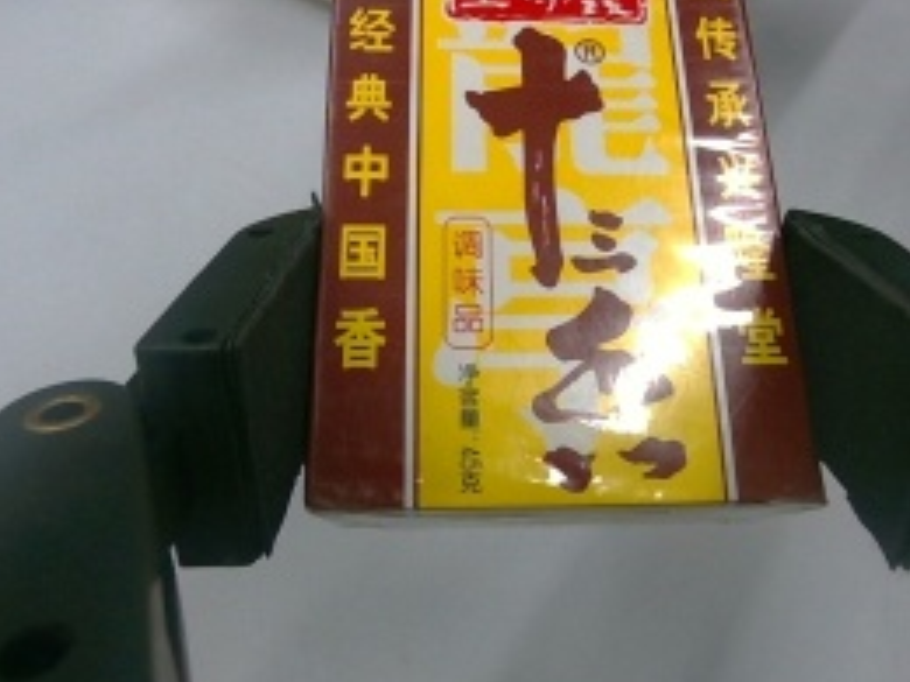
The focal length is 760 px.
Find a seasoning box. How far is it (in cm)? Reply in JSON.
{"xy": [558, 365], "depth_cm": 8.1}
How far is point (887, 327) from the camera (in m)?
0.072
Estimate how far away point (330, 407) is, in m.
0.078
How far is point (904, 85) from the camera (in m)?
0.289
